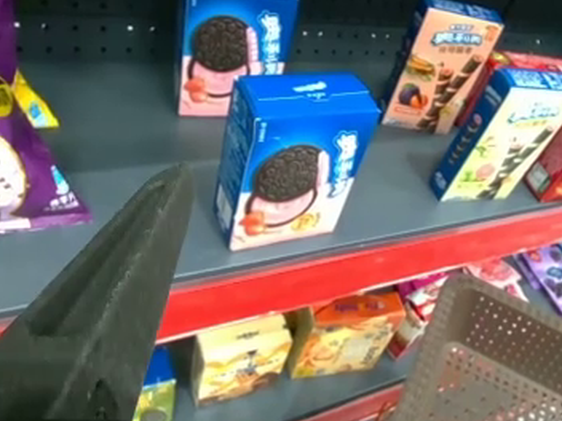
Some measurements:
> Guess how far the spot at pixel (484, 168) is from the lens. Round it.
50 centimeters
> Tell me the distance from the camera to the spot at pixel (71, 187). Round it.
46 centimeters
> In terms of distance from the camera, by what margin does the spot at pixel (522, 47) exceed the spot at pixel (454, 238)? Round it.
27 centimeters
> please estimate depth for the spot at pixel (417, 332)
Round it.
81 centimeters
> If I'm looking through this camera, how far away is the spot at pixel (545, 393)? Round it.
55 centimeters
